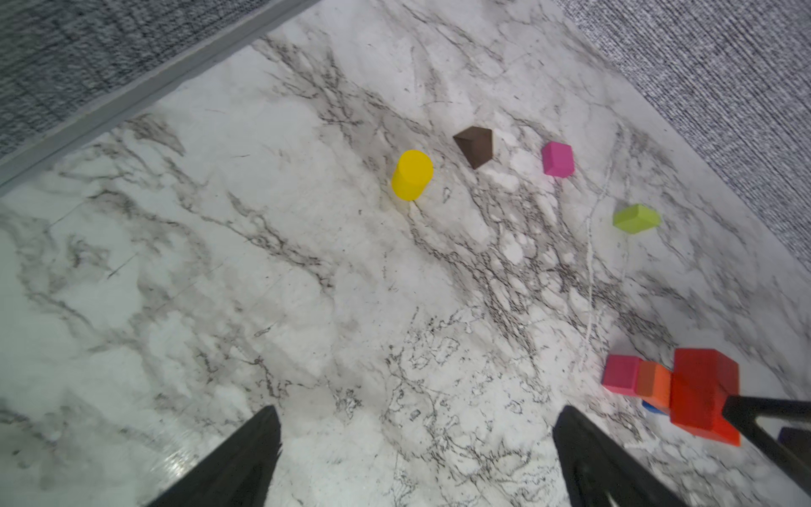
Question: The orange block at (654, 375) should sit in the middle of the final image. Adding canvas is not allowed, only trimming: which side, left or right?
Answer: left

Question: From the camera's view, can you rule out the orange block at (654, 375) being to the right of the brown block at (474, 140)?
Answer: no

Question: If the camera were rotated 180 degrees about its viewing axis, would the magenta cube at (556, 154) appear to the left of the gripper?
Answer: yes

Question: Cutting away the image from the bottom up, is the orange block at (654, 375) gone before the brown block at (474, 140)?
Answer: yes

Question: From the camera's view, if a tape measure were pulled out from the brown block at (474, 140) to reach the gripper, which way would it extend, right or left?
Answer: left

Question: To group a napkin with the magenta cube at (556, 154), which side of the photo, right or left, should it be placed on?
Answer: right

